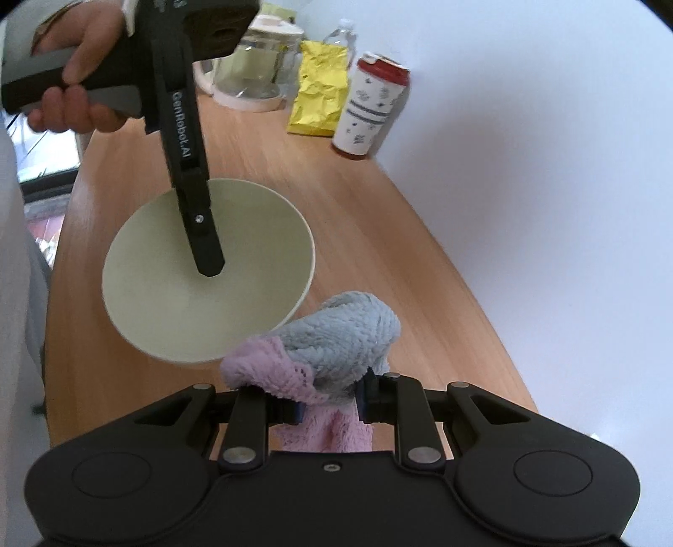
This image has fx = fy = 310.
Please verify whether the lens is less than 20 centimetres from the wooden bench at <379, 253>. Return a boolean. false
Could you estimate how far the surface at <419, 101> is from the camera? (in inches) 16.0 inches
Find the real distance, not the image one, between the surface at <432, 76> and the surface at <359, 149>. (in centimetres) 17.8 centimetres
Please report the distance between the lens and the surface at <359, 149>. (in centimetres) 48.9 centimetres
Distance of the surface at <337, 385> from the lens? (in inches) 3.8 inches
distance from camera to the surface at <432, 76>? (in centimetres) 36.9 centimetres
